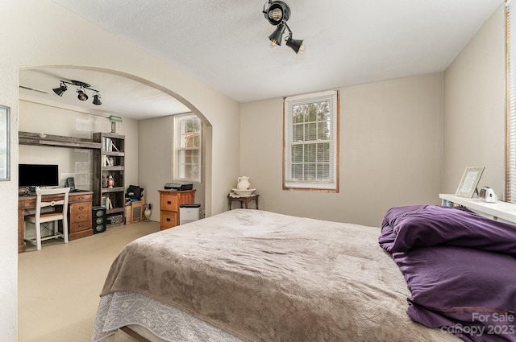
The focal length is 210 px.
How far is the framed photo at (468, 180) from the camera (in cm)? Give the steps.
Opposite edges: (475, 166), (463, 197)
Real size ≈ 29.5 cm
Size in pixels = √((475 - 463)² + (197 - 166)²) = 33 px
Distance = focal length · real size / size in pixels = 210 · 29.5 / 33 = 187.7 cm
